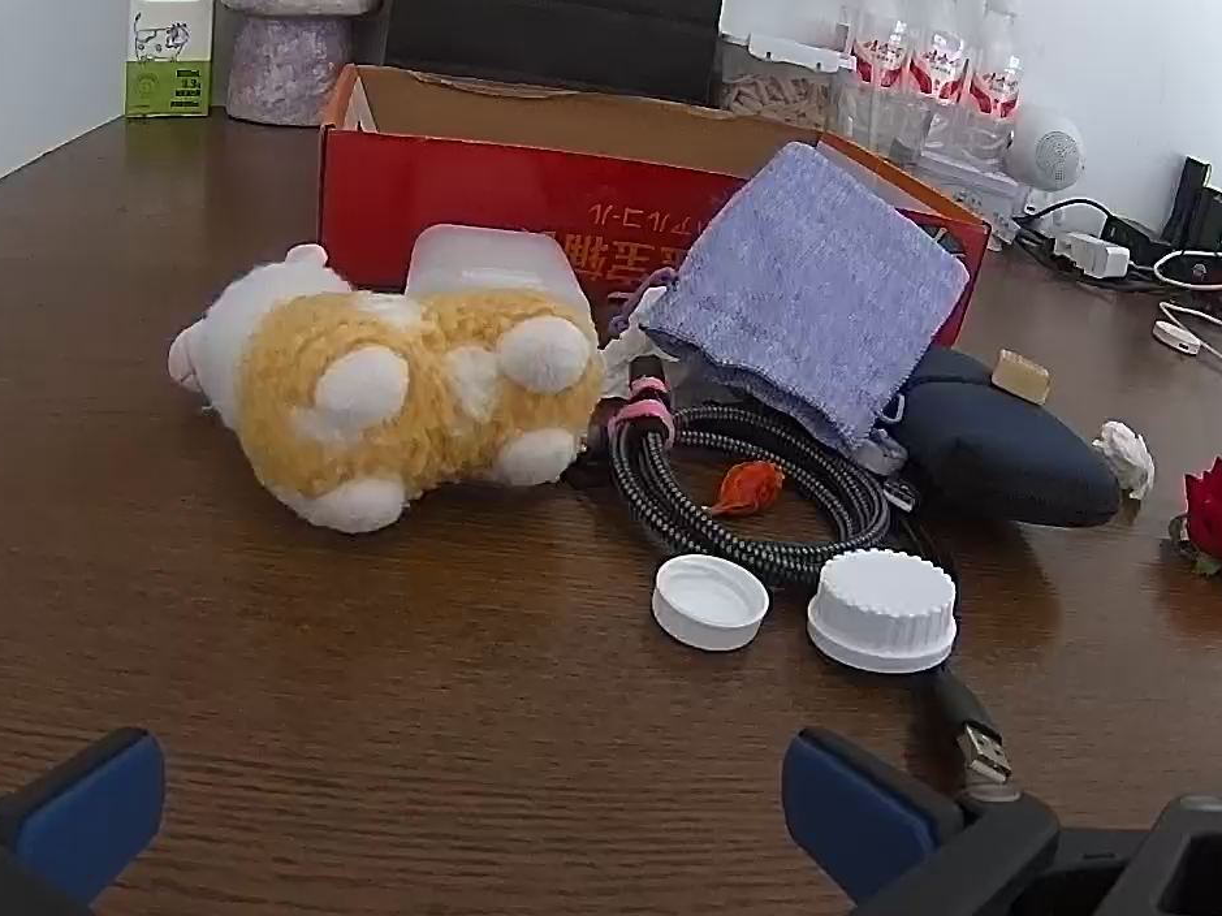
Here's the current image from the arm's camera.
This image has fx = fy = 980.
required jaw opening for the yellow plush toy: 2.5 in
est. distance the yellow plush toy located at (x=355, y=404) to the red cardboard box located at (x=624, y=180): 9.0 in
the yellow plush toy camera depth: 9.4 in
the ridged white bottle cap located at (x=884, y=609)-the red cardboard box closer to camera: the ridged white bottle cap
